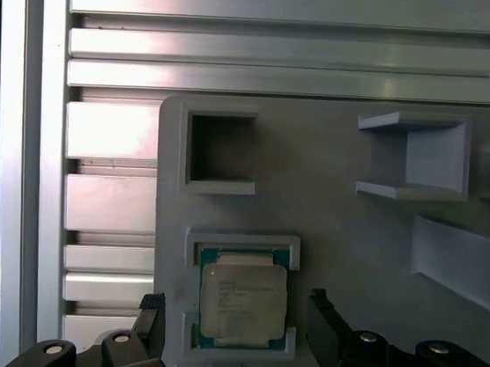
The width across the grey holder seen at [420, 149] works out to 46 mm.
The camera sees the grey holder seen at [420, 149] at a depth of 177 mm.
